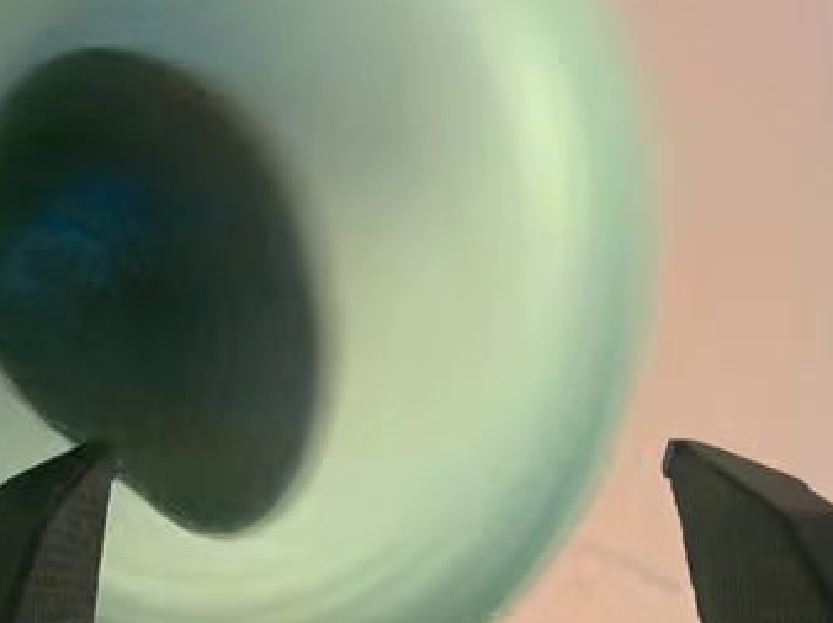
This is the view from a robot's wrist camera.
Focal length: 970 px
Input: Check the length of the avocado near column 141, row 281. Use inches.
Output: ~3.7 inches
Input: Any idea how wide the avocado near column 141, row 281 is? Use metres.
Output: ~0.067 metres
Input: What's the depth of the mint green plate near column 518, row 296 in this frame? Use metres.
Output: ~0.230 metres
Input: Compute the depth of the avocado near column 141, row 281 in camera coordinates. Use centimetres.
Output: ~18.6 centimetres
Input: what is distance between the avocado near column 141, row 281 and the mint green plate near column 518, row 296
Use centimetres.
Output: ~9.3 centimetres
